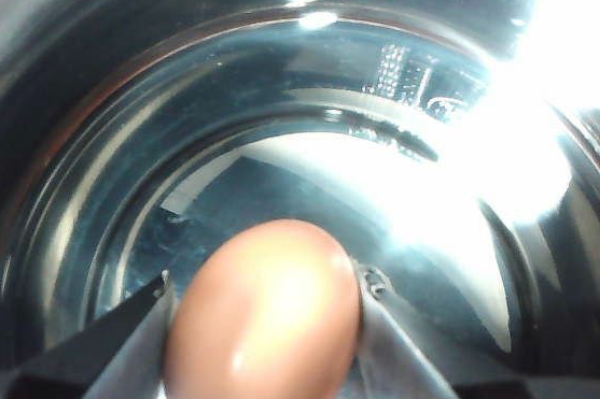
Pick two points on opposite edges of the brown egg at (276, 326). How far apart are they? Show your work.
Actual size ≈ 4.6 cm
Opposite edges: (166, 358), (361, 303)
Size in the image = √((361 - 166)² + (358 - 303)²) = 203 px
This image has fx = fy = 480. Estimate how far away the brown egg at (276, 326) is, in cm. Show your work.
Distance = focal length × actual size / size in the image = 480 × 4.6 / 203 = 10.9 cm
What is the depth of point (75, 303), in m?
0.16
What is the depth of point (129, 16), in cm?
12.2
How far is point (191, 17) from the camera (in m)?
0.13
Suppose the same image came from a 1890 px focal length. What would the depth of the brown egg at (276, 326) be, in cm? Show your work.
Distance = focal length × actual size / size in the image = 1890 × 4.6 / 203 = 42.8 cm
